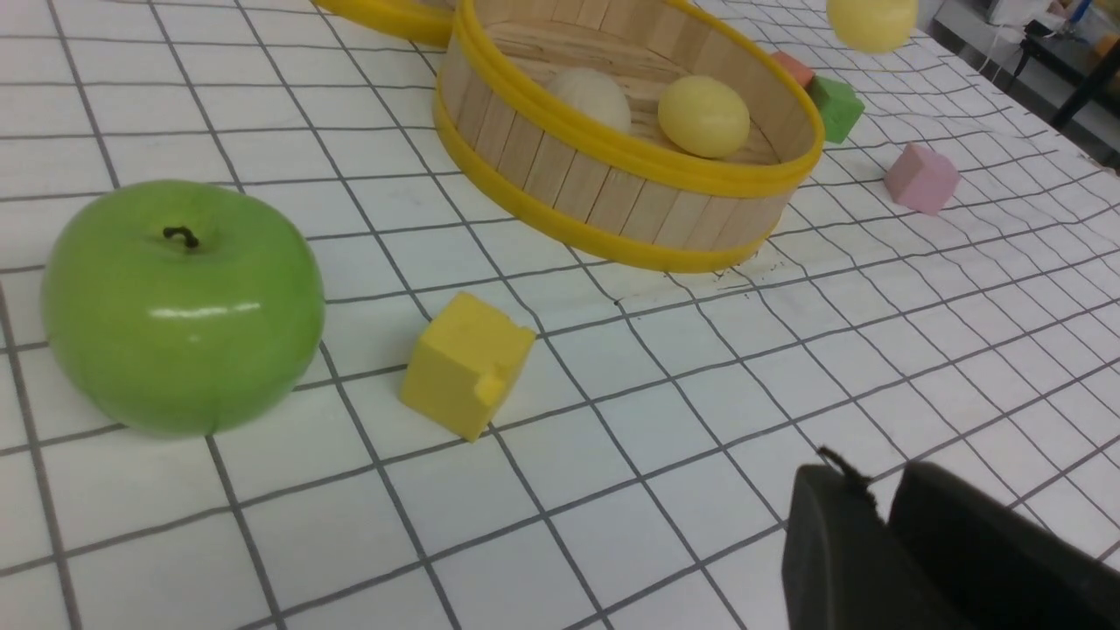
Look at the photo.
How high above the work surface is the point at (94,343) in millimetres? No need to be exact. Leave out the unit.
48
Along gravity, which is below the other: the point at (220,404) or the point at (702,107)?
point at (220,404)
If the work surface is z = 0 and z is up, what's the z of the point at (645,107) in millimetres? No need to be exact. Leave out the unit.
28
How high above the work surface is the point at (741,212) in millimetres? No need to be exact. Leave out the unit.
46
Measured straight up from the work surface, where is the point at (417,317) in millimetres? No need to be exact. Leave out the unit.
0
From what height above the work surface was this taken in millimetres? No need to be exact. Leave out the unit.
239
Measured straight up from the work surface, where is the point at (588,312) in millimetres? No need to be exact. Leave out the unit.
0
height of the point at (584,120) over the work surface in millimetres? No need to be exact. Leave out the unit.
65
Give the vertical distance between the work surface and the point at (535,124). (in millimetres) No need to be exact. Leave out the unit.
50
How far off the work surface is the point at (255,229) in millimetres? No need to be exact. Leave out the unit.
67
